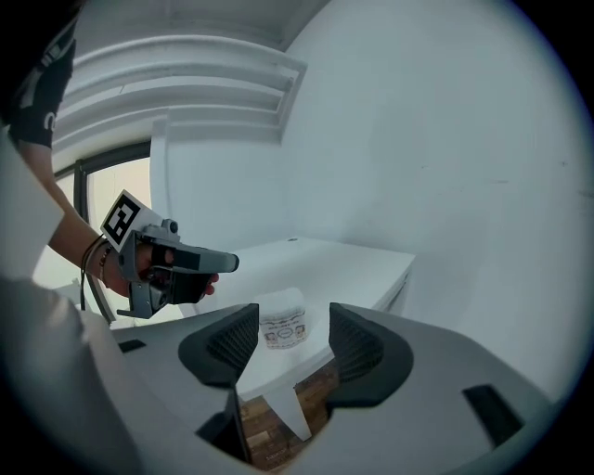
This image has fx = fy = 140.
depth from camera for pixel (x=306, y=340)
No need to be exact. Approx. 206 millimeters
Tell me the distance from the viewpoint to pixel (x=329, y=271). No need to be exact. Approx. 443 millimeters
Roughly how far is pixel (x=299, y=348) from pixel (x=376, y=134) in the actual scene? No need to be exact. Approx. 780 millimeters
